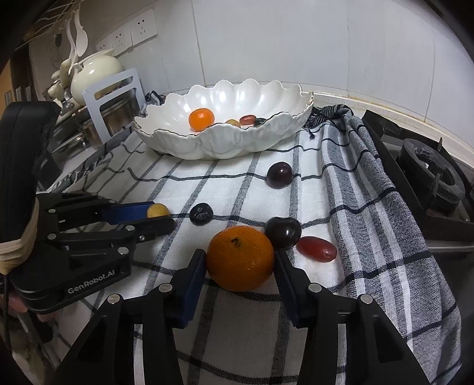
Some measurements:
Width of the large orange located at (239, 258) please. In mm, please.
=> 42 millimetres, roughly.
the dark fruit located at (278, 175) broader than 52 millimetres
=> no
